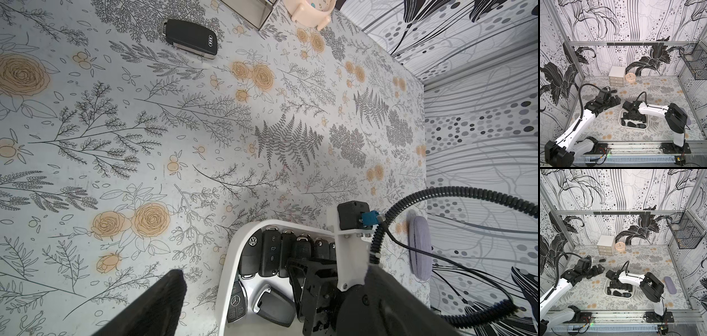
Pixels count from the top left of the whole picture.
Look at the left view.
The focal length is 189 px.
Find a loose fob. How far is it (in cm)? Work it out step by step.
Position in the image: (190, 38)
Opposite edges: (186, 50), (195, 23)
Size in pixels = √((195 - 186)² + (50 - 23)²) = 28 px
Physical size ≈ 3.7 cm
Distance from the camera = focal length · physical size / size in pixels = 189 · 3.7 / 28 = 25.0 cm
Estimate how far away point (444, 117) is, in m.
0.67
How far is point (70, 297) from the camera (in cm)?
19.2
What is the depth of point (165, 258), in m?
0.24
